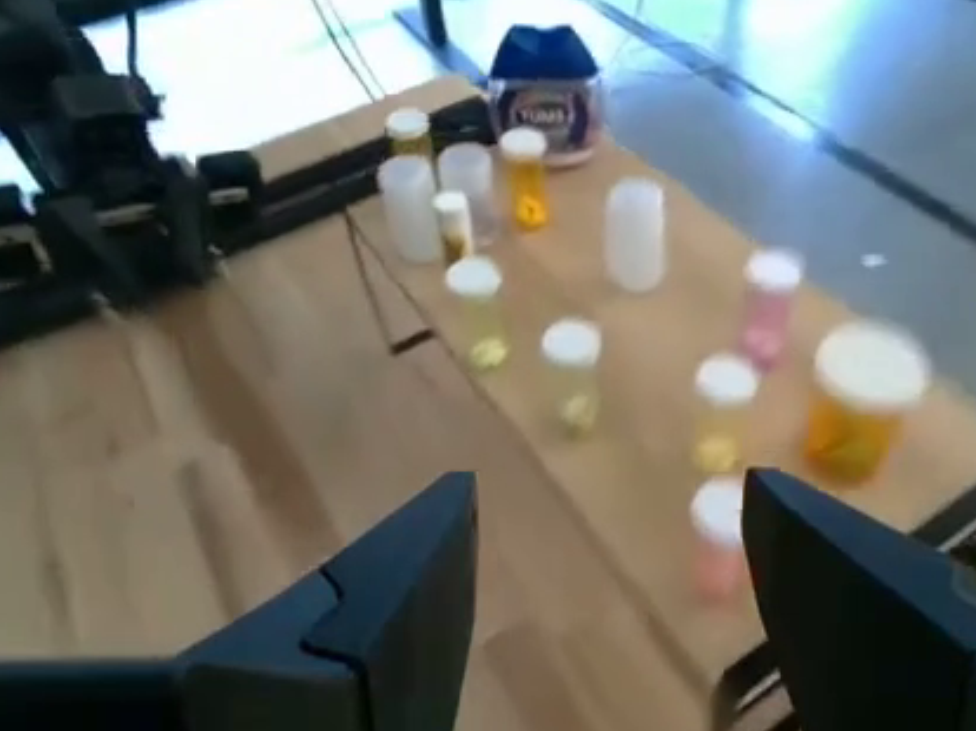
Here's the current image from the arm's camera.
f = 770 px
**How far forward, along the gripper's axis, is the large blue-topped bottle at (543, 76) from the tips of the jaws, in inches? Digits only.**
16.7

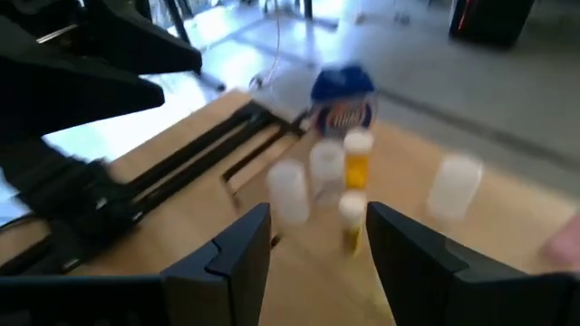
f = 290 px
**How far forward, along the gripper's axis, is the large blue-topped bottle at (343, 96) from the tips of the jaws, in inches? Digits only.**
8.2

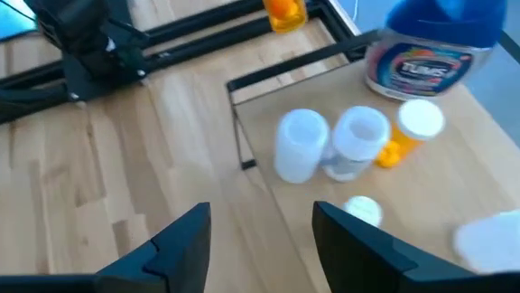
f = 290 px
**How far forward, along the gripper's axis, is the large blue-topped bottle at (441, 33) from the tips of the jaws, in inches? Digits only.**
4.2

